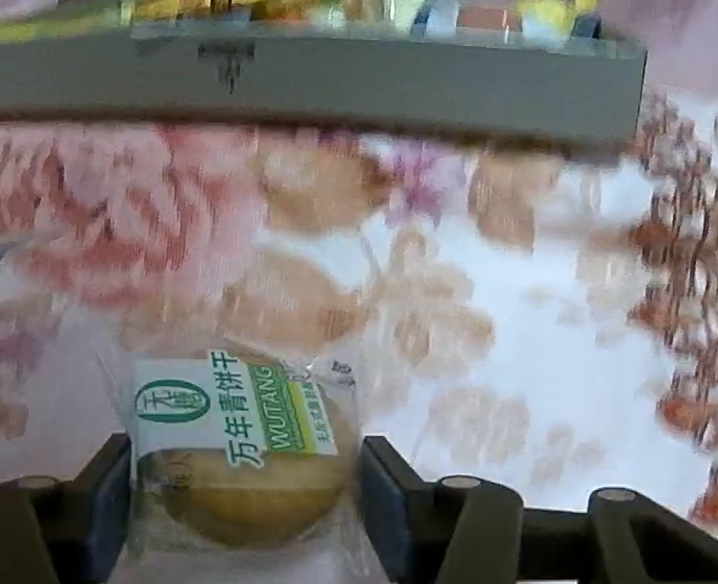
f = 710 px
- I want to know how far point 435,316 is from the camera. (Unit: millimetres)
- 272 millimetres
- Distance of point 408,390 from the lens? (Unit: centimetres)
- 23.9 centimetres
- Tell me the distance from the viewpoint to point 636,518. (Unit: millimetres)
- 86 millimetres
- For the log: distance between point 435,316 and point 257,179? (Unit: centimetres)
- 9.3 centimetres
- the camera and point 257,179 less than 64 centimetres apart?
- Yep
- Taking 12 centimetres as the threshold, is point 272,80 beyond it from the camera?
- Yep
